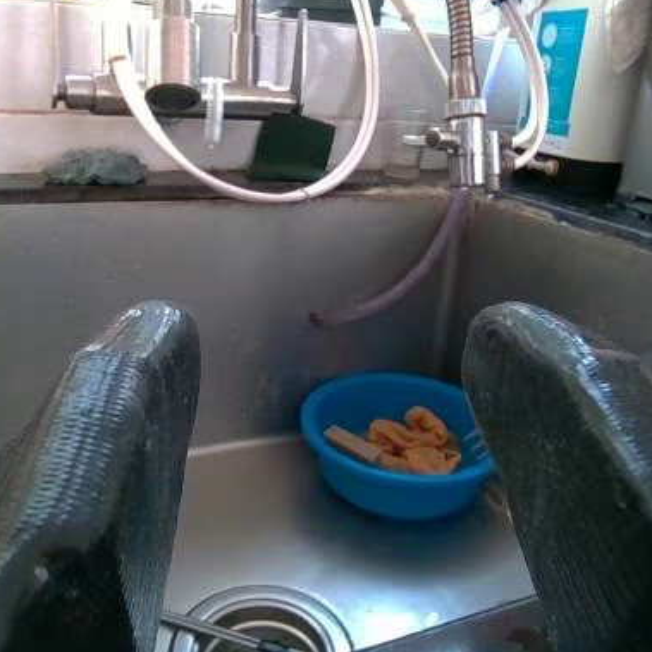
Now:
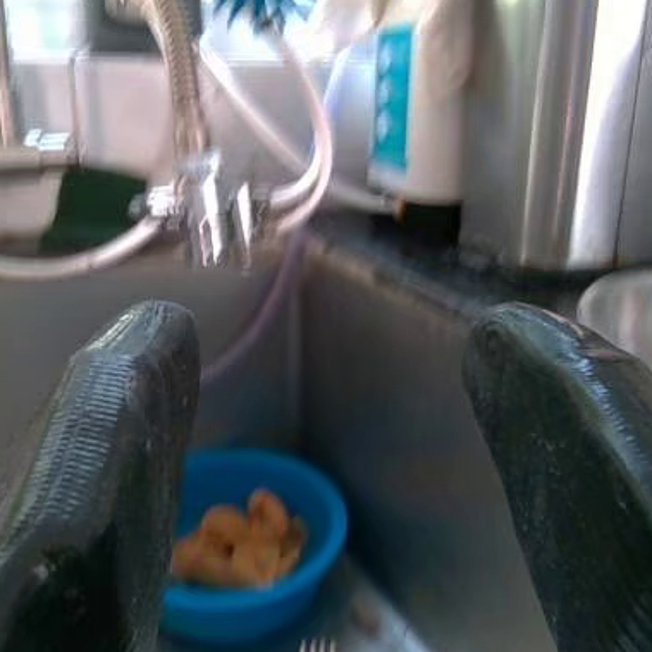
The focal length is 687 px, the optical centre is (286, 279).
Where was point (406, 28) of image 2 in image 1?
[580, 12]
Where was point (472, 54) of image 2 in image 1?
[646, 37]
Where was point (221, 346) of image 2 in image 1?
[389, 279]
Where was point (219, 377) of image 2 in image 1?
[384, 308]
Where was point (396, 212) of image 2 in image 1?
[550, 169]
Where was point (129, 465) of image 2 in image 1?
on the gripper
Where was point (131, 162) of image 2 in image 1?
[322, 114]
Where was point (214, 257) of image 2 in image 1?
[474, 184]
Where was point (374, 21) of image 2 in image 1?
[540, 4]
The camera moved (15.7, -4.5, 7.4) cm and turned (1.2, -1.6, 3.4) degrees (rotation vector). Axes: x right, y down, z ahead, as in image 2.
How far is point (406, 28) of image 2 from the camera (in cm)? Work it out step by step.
Same point in image 1: (580, 12)
Lens distortion: small
Without the rotation = (580, 12) rotated by (-1.2, 1.6, -3.4) degrees = (584, 8)
Disparity in x = 584 - 406 = 178 px
Pixels from centre = 584 - 286 = 298 px
Depth = (focal length · move right - pixels from centre · move ahead) / disparity = (687 · 15.7 - 298 · 7.4) / 178 = (10785.9 - 2205.2) / 178 = 8580.7 / 178 = 48.2 cm
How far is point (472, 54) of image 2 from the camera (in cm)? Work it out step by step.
Same point in image 1: (646, 37)
Lens distortion: small
Without the rotation = (646, 37) rotated by (-1.2, 1.6, -3.4) degrees = (653, 28)
Disparity in x = 653 - 472 = 181 px
Pixels from centre = 653 - 286 = 367 px
Depth = (focal length · move right - pixels from centre · move ahead) / disparity = (687 · 15.7 - 367 · 7.4) / 181 = (10785.9 - 2715.8) / 181 = 8070.1 / 181 = 44.6 cm
